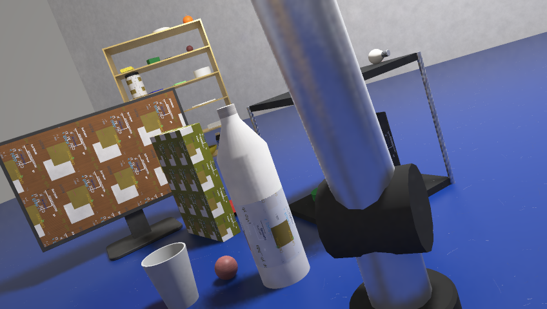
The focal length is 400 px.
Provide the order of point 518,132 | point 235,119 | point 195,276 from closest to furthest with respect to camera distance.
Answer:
point 235,119, point 195,276, point 518,132

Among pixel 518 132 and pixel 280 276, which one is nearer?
pixel 280 276

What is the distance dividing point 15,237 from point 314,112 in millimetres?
2133

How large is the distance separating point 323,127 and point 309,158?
1.11 meters

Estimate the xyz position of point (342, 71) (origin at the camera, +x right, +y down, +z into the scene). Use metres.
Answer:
(0.065, -0.078, 0.372)

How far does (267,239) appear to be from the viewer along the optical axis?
64.0 centimetres

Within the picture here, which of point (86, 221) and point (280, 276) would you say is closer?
point (280, 276)

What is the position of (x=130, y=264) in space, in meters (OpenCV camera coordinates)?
(-0.370, 0.285, 1.024)

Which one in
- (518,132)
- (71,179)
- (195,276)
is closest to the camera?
(195,276)

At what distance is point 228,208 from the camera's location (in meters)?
0.96

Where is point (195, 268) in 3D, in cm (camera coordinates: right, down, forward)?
(-16.8, 24.7, 85.4)

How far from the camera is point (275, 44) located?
14.75 inches

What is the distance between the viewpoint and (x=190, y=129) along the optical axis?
91.4 centimetres

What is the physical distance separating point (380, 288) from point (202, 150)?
0.58 metres

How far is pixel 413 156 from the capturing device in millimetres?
1101

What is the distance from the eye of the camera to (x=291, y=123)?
2.67 metres

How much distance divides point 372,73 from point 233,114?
0.28 m

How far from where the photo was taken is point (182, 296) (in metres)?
0.69

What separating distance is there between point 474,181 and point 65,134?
1038mm

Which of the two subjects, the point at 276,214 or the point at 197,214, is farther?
the point at 197,214

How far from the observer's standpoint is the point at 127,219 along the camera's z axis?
1.19 m

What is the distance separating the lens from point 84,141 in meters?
1.12

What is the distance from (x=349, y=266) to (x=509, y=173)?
1.311 ft
